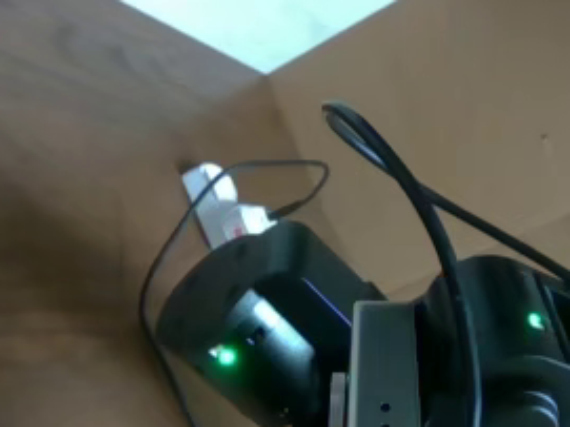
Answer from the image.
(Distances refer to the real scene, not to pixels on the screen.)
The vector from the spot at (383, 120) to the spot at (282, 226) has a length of 31.8 inches.
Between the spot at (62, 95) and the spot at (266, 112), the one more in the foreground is the spot at (62, 95).
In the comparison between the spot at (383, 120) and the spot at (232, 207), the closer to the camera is the spot at (232, 207).
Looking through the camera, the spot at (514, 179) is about 37.9 inches away.
